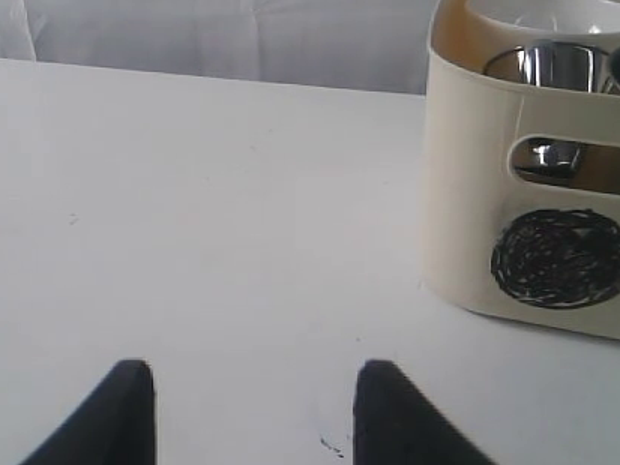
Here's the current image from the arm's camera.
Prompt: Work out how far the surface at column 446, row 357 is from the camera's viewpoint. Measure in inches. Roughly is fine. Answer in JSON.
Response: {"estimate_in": 17}

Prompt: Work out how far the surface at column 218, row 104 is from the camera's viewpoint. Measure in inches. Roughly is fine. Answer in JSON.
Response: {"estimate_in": 29}

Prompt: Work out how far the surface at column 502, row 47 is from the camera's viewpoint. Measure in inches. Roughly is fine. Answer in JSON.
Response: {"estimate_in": 22}

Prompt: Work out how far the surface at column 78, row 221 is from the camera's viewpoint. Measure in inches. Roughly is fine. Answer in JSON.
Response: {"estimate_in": 21}

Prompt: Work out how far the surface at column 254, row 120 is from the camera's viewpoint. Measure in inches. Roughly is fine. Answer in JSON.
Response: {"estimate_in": 27}

